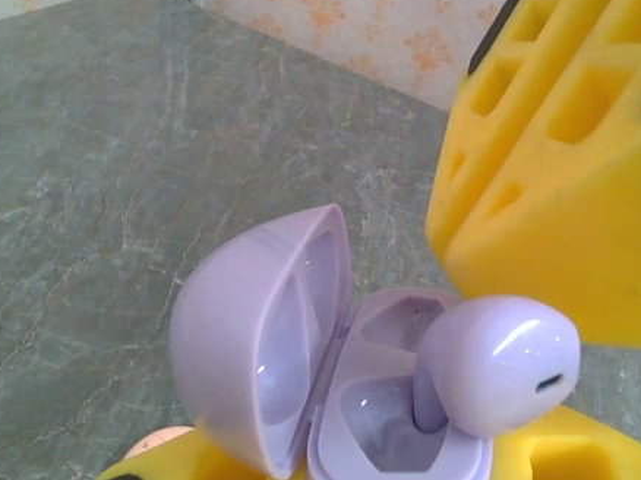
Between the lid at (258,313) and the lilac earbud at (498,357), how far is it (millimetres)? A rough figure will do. 24
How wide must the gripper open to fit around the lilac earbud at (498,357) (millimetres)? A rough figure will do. 18
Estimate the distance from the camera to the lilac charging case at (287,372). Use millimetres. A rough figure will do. 68
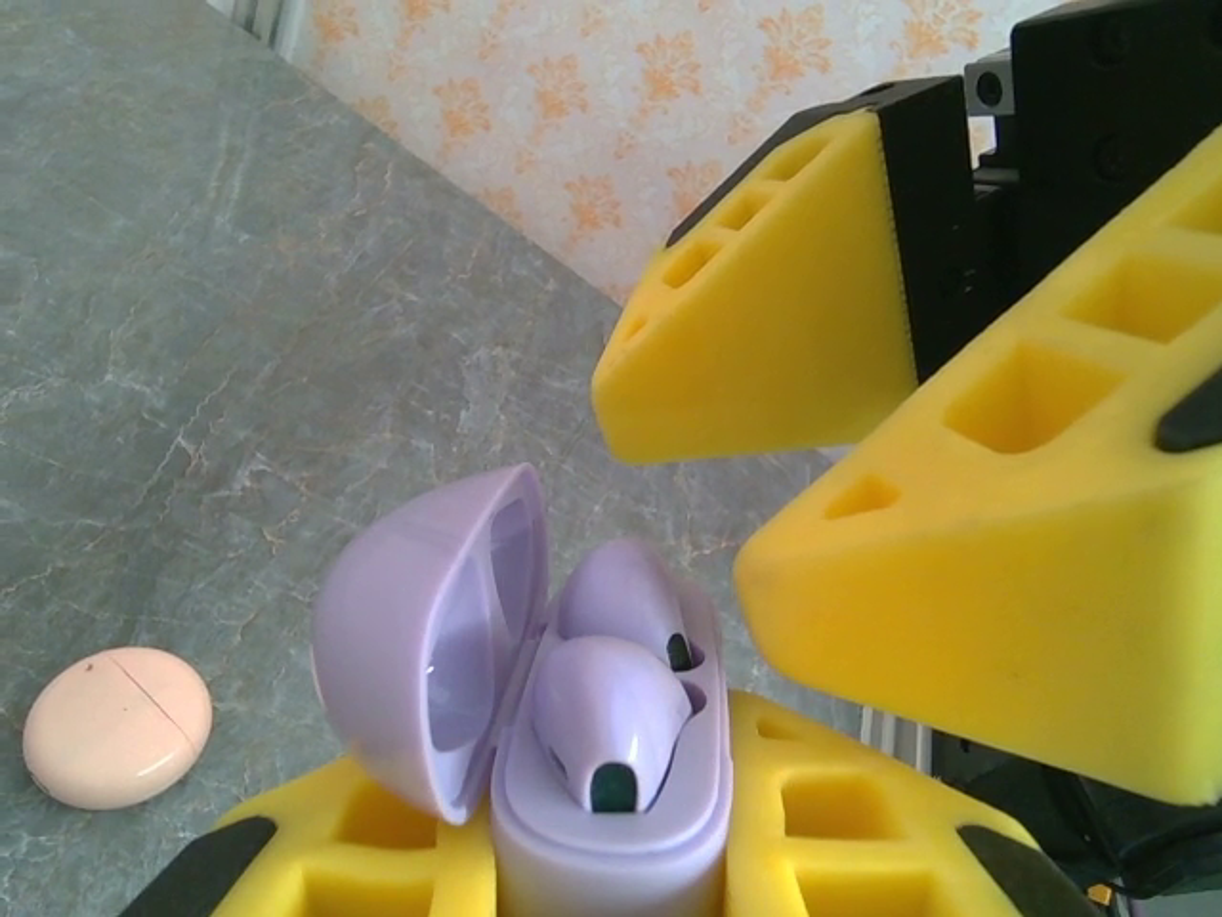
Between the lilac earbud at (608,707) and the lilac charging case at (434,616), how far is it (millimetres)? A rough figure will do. 16
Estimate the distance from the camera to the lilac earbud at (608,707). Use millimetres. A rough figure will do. 60
